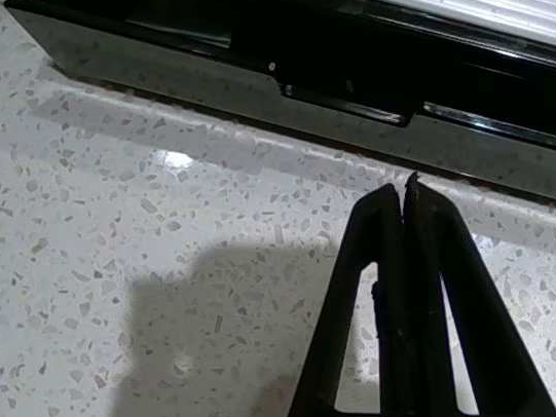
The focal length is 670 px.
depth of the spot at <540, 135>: 18.7 cm
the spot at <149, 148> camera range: 25.0 cm
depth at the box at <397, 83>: 20.8 cm
